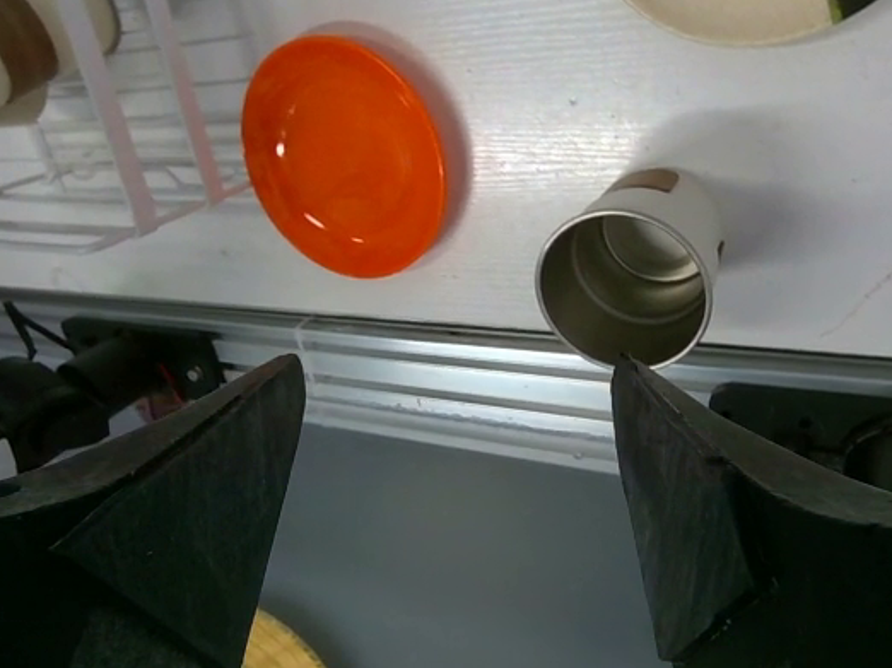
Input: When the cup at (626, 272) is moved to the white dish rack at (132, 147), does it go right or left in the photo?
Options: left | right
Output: left
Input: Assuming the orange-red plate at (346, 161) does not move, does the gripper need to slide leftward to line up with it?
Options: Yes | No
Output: Yes
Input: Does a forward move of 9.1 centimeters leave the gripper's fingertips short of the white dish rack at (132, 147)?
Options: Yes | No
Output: Yes
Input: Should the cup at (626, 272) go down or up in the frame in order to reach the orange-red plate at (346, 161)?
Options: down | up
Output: up
